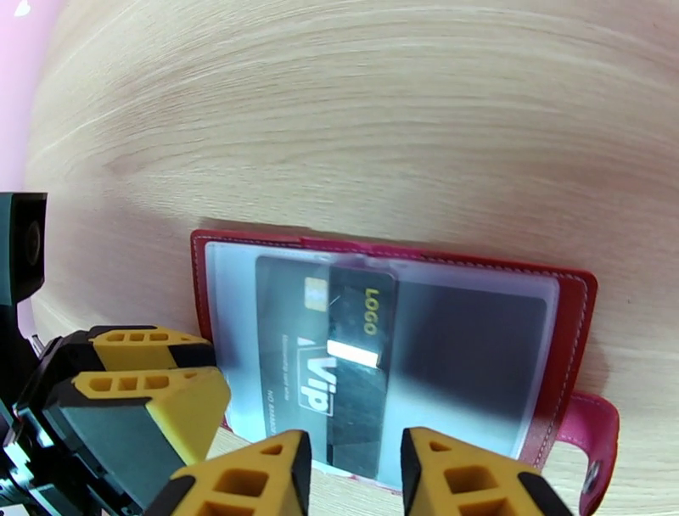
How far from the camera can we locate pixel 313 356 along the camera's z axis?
0.128m

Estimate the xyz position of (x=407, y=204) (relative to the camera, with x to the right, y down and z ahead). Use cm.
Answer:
(1.8, -2.0, 11.3)

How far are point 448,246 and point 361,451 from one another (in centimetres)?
8.4

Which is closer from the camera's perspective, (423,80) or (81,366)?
(423,80)

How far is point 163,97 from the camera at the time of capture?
0.505 feet

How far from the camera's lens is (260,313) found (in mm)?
136

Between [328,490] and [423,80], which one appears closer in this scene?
[423,80]

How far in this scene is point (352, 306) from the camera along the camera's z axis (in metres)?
0.119

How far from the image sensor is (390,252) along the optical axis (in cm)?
11.6

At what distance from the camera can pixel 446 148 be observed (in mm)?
104

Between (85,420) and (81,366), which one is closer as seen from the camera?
(85,420)

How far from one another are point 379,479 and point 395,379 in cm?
4.9

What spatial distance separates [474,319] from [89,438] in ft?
0.448

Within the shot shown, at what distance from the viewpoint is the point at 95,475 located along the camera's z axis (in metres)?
0.090

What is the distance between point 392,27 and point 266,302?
112mm

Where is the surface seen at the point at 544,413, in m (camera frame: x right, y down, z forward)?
(0.063, 0.048, 0.097)

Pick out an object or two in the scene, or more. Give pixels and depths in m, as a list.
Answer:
- pale frosted sleeve (475,365): 0.104 m
- card holder (579,339): 0.091 m

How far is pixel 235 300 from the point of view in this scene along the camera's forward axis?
0.463 feet
